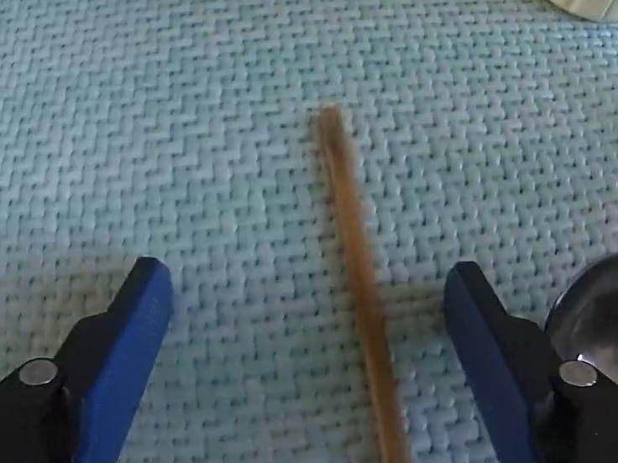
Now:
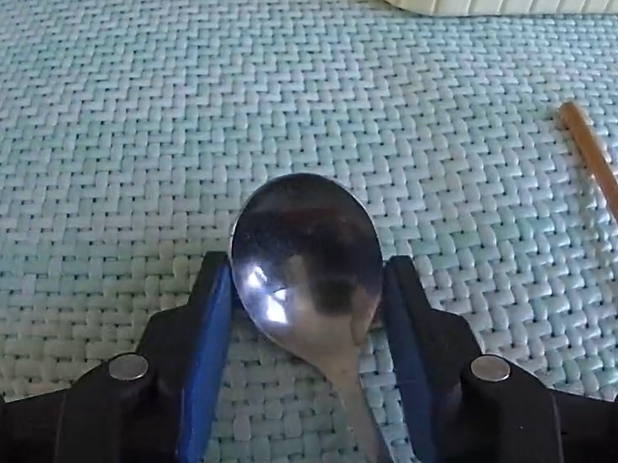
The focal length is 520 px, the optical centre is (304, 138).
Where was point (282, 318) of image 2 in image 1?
hidden
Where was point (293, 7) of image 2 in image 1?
[462, 8]
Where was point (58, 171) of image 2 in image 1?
[253, 244]
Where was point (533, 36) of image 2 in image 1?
out of view
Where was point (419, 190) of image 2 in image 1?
out of view
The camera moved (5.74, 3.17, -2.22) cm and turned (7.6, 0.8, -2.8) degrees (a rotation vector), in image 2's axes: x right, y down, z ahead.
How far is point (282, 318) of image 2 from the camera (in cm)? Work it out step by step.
Same point in image 1: hidden, so can't triangulate
Estimated depth ~ 10.7 cm
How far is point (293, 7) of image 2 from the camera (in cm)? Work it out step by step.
Same point in image 1: (462, 8)
Lens distortion: too large to triangulate
Estimated depth ~ 19.3 cm
